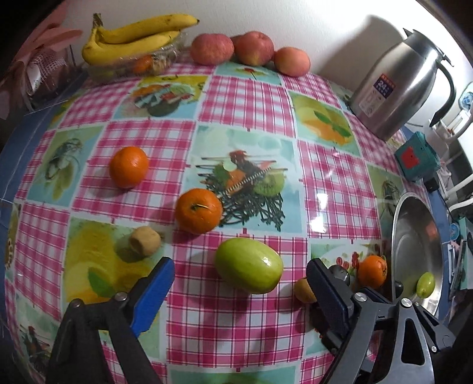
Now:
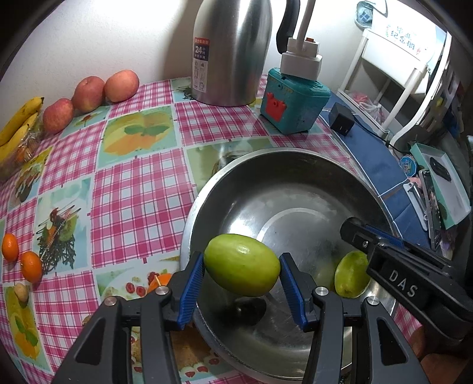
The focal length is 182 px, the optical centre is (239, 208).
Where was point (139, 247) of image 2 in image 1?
[349, 230]
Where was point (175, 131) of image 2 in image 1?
[356, 142]
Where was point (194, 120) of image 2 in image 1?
[364, 139]
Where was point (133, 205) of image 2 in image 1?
[342, 192]
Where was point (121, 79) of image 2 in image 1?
[302, 58]
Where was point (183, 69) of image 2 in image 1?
[338, 77]
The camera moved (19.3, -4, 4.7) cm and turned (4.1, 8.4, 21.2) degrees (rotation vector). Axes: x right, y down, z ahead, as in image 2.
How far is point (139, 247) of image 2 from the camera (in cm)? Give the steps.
Same point in image 1: (349, 230)
Lens distortion: too large to triangulate
Depth by eye ≈ 14.8 cm
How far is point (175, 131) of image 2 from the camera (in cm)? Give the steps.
Same point in image 1: (356, 142)
Lens distortion: too large to triangulate
Depth by eye ≈ 22.3 cm
